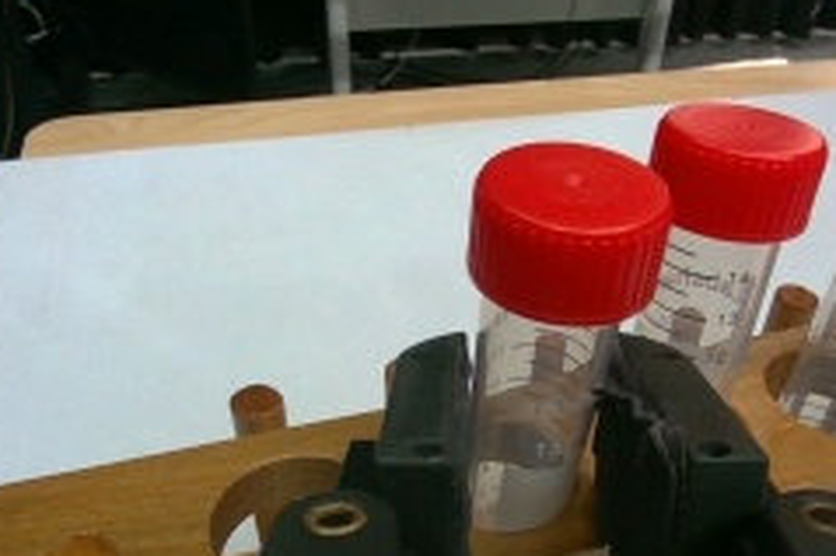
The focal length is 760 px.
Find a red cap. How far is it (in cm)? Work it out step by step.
Location: (571, 215)
Edges: (470, 234), (666, 234)
Size in pixels = 666 - 470 = 196 px
True size ≈ 1.7 cm
Distance = focal length * true size / size in pixels = 760 * 1.7 / 196 = 6.6 cm
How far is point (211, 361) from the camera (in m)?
0.26
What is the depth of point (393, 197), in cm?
34.2
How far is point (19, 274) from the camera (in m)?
0.29
